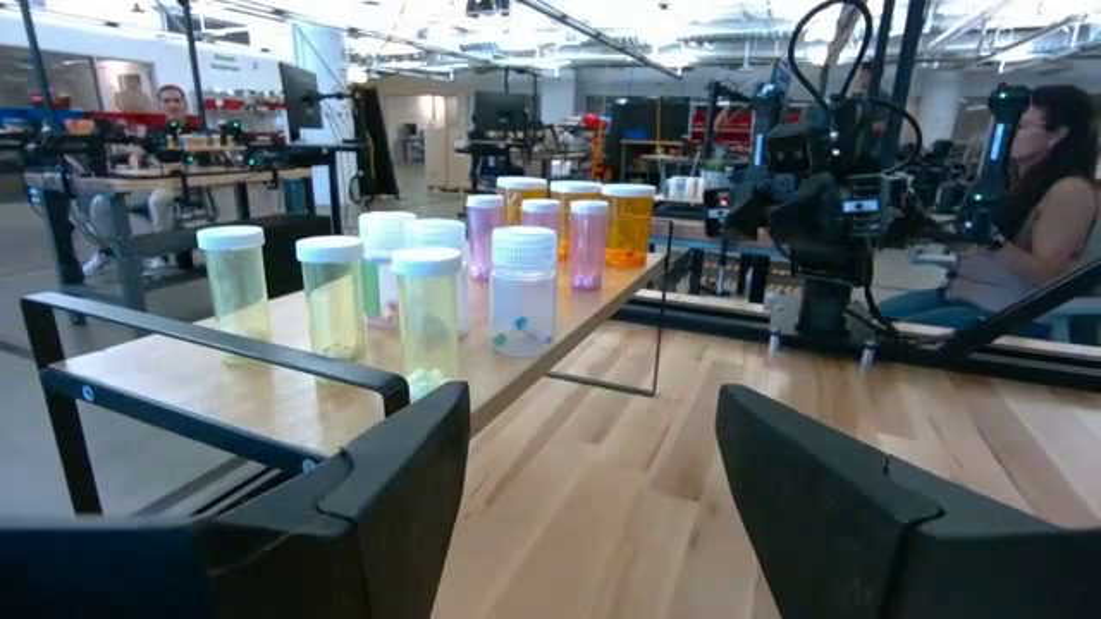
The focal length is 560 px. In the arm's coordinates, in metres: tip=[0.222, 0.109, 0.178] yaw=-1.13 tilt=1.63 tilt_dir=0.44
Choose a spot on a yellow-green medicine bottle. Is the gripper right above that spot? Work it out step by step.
Yellow-green medicine bottle: pixel (331, 255)
Going straight down, the gripper lands: below the image
Offset right in the image ≈ -0.100 m
Offset up in the image ≈ 0.121 m
Image right, in the arm's axes = (cos(yaw), sin(yaw)) = (cos(-1.13), sin(-1.13)) = (0.427, -0.904)
Image up, in the arm's axes = (-sin(yaw), cos(yaw)) = (0.904, 0.427)
Move = offset right · image right + offset up · image up = -0.100 · (0.427, -0.904) + 0.121 · (0.904, 0.427) = (0.067, 0.142) m
Goal = tip + move = (0.222, 0.109) + (0.067, 0.142) = (0.289, 0.251) m
Length of the move = √(0.067² + 0.142²) = 0.157 m
Lined up (within 0.02 m)? 0.157 ≥ 0.02, so no
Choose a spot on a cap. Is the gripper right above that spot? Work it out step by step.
Cap: pixel (224, 238)
Going straight down, the gripper lands: below the image
Offset right in the image ≈ -0.153 m
Offset up in the image ≈ 0.140 m
Image right, in the arm's axes = (cos(yaw), sin(yaw)) = (cos(-1.13), sin(-1.13)) = (0.427, -0.904)
Image up, in the arm's axes = (-sin(yaw), cos(yaw)) = (0.904, 0.427)
Move = offset right · image right + offset up · image up = -0.153 · (0.427, -0.904) + 0.140 · (0.904, 0.427) = (0.061, 0.198) m
Goal = tip + move = (0.222, 0.109) + (0.061, 0.198) = (0.283, 0.307) m
Length of the move = √(0.061² + 0.198²) = 0.207 m
Lined up (within 0.02 m)? 0.207 ≥ 0.02, so no
